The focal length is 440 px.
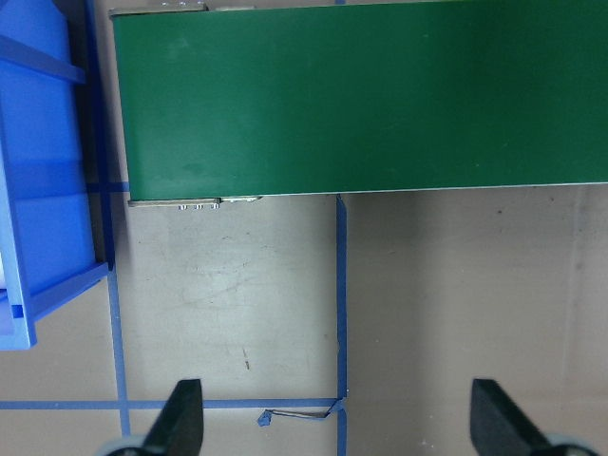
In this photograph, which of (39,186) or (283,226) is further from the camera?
(283,226)

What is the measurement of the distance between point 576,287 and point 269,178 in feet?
1.111

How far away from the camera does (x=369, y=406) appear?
0.479 m

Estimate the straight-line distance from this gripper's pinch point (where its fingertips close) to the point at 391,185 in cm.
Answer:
23.7

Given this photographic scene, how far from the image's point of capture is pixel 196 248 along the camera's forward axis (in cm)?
45.3

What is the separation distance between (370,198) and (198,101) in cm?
18.8

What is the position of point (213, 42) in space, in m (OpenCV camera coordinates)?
(-0.075, -0.152, 0.356)

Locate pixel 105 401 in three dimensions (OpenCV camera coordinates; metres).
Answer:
(-0.219, 0.188, 0.481)

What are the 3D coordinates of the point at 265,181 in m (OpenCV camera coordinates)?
(-0.035, -0.040, 0.372)

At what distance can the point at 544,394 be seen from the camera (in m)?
0.475

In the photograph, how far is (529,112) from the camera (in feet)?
1.189

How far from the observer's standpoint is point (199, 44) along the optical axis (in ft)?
1.168

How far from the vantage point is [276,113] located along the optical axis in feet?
1.196

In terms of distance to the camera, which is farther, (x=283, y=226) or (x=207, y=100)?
(x=283, y=226)

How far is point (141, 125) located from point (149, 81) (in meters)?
0.037

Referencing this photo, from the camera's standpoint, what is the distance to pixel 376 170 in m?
0.369

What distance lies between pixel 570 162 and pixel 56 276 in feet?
1.462

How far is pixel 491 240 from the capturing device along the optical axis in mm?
449

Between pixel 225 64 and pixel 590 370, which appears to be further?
pixel 590 370

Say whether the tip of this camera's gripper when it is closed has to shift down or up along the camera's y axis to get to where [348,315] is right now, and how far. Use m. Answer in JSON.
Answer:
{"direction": "down", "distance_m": 0.033}

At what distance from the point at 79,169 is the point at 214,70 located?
0.176 meters

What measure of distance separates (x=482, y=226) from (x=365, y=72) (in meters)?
0.201

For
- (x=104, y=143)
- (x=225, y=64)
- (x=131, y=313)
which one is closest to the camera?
(x=225, y=64)

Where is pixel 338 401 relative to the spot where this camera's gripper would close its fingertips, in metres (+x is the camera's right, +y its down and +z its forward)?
(0.022, 0.129, 0.318)

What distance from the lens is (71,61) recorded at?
16.64 inches

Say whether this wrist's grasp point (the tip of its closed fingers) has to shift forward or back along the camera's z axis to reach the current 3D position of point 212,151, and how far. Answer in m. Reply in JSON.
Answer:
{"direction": "forward", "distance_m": 0.209}

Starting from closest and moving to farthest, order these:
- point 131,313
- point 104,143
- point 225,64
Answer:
point 225,64 < point 104,143 < point 131,313
